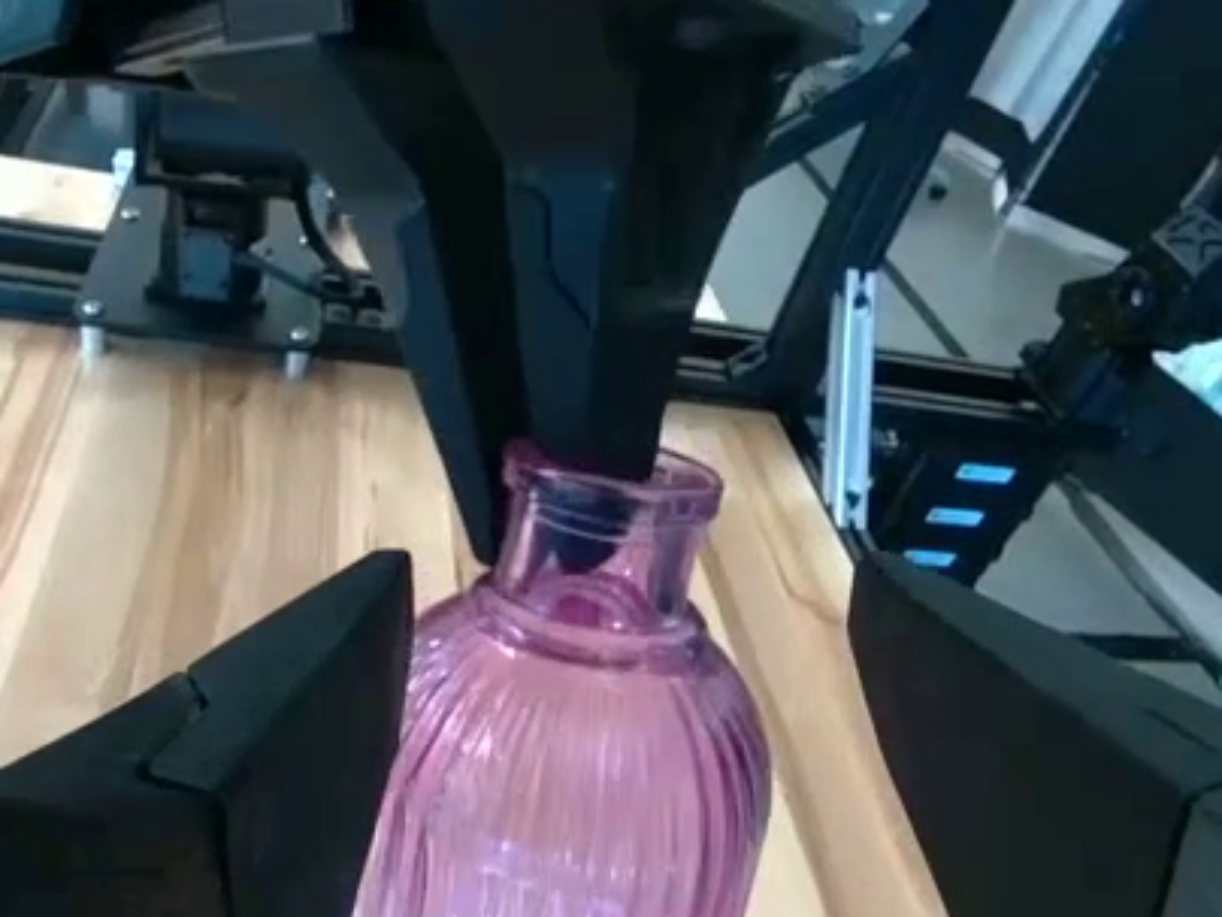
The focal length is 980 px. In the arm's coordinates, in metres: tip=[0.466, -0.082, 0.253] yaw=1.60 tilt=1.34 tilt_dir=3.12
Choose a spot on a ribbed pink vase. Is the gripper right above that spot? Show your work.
Ribbed pink vase: at (582, 782)
Where the gripper would land: (605, 701)
Gap right in the image ~ -0.001 m
Gap up in the image ~ -0.008 m
Image right, in the arm's axes = (cos(yaw), sin(yaw)) = (cos(1.60), sin(1.60)) = (-0.029, 1.000)
Image up, in the arm's axes = (-sin(yaw), cos(yaw)) = (-1.000, -0.029)
Move = gap right * image right + gap up * image up = -0.001 * (-0.029, 1.000) + (-0.008) * (-1.000, -0.029) = (0.008, -0.001) m
New position = tip + move = (0.466, -0.082) + (0.008, -0.001) = (0.474, -0.083) m
Distance to move = sqrt(0.008**2 + (-0.001)**2) = 0.008 m
Lined up (within 0.02 m)? 0.008 < 0.02, so yes
